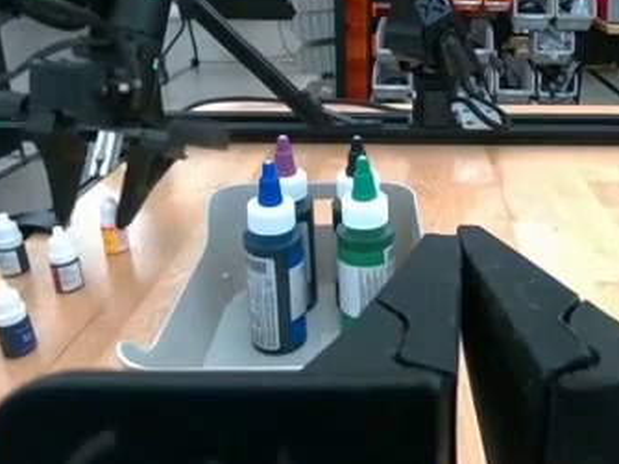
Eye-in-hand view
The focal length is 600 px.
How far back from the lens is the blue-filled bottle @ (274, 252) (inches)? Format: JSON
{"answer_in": 13.4}
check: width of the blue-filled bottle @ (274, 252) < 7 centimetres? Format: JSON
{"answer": true}
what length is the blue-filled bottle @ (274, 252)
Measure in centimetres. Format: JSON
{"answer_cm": 11.6}
